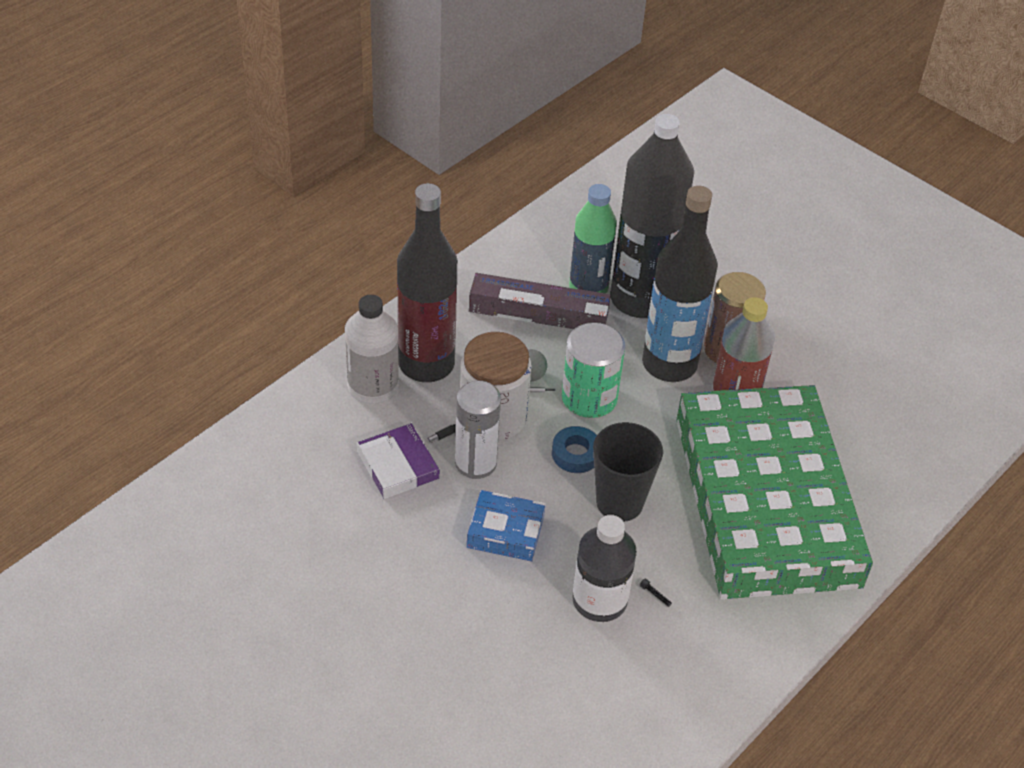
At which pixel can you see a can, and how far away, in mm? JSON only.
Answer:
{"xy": [593, 370], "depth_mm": 1991}

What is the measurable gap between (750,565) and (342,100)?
1906 millimetres

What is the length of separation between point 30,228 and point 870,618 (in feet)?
6.307

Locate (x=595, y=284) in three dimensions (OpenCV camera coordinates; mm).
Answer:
(115, -137, 2187)

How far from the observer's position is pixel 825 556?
1.868 meters

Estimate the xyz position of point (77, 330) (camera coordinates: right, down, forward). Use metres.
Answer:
(-0.881, -0.108, 3.213)

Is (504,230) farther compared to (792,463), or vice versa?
(504,230)

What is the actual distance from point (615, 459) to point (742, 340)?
222 millimetres

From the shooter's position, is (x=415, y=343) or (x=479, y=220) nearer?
(x=415, y=343)

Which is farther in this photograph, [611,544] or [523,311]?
[523,311]

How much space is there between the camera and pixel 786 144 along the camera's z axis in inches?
96.54

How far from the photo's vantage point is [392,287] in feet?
10.941

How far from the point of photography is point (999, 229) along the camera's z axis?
7.693 ft

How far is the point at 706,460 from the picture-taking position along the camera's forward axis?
1.957 metres

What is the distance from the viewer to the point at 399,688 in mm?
1788

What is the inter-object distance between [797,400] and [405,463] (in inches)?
19.97

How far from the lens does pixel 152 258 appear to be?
3360mm

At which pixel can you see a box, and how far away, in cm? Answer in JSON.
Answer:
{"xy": [506, 525], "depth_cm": 191.0}

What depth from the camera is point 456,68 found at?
3.395 meters
